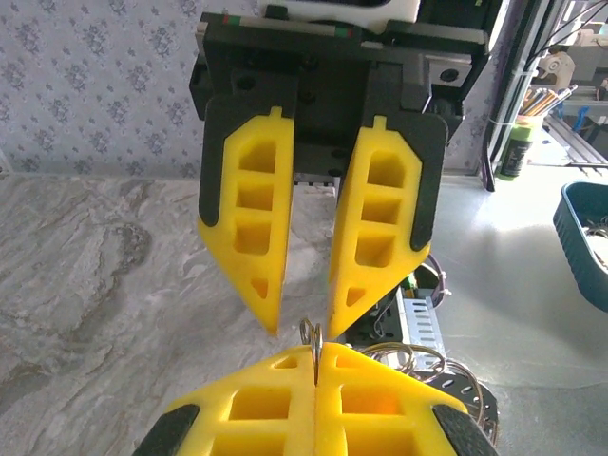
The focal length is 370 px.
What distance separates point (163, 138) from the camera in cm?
74.9

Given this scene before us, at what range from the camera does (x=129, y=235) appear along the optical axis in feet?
1.941

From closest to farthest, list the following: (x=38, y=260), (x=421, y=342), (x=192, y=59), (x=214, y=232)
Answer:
(x=214, y=232)
(x=421, y=342)
(x=38, y=260)
(x=192, y=59)

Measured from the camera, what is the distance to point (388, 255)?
0.111 m

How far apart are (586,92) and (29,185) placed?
1.385m

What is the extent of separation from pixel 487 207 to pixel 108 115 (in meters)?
0.737

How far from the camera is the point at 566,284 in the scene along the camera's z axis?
1.732 feet

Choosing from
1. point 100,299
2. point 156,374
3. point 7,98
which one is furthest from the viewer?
point 7,98

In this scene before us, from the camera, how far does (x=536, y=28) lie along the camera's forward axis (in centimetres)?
56.1

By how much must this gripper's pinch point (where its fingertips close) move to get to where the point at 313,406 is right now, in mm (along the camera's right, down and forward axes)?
(0, -5, -29)

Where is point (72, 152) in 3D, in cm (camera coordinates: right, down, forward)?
(-49.7, -16.1, 77.7)

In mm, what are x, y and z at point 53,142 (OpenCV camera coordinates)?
(-528, -180, 764)

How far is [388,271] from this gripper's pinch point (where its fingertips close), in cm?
3.5

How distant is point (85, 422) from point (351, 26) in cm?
43.9

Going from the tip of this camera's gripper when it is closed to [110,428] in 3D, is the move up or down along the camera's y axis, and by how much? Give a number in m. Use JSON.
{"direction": "down", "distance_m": 0.167}

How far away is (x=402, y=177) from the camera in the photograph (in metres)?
0.110

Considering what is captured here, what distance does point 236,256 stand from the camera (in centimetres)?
10.6

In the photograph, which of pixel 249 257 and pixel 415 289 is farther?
pixel 415 289

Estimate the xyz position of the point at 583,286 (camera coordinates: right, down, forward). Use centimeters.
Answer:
(37.8, 7.9, 50.6)

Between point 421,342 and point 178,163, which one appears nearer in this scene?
point 421,342

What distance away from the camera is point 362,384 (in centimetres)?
7.1

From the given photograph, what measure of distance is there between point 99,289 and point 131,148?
36.8 cm

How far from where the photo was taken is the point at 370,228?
4.23 inches

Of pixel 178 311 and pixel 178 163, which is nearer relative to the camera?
pixel 178 311

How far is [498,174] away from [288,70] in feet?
2.342

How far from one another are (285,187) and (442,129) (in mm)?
50

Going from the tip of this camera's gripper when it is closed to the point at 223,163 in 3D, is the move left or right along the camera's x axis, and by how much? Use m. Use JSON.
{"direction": "left", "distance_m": 0.026}
